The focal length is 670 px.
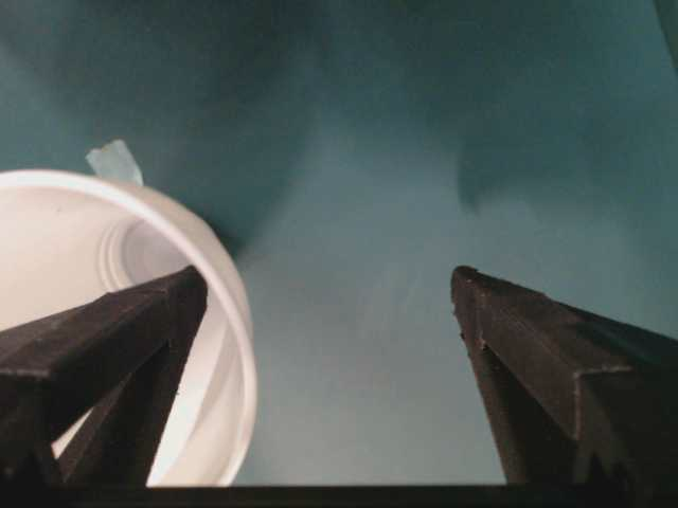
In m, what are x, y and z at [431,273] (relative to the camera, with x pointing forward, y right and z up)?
(0.187, 0.022, 0.003)

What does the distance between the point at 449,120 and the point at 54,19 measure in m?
0.106

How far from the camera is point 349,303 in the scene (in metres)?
0.191

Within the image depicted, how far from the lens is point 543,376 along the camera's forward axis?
3.13 inches

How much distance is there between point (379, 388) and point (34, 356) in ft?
0.455

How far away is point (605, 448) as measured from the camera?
2.45 inches

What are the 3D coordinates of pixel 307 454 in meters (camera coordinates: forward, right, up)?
(0.209, -0.014, -0.053)

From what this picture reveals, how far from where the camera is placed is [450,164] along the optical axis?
0.580 ft

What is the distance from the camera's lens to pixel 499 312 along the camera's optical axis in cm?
9.7

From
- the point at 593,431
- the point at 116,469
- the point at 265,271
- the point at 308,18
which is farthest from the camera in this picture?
the point at 265,271

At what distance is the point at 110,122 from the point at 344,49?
66 millimetres

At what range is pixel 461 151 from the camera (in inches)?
6.92

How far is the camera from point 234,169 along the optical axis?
0.180m

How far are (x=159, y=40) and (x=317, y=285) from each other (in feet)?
0.254

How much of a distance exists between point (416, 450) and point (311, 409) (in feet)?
0.116

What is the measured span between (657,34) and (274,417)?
15.0 centimetres

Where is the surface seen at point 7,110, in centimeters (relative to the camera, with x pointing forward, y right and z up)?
(17.7, -9.3, 4.7)

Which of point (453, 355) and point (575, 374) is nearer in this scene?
point (575, 374)

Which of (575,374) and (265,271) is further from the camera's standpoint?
(265,271)

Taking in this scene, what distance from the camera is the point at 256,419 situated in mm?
205

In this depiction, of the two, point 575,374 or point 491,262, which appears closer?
point 575,374

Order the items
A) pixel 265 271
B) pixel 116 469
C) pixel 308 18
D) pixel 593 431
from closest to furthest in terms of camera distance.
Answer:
pixel 593 431
pixel 116 469
pixel 308 18
pixel 265 271

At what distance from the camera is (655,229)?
18.0 centimetres
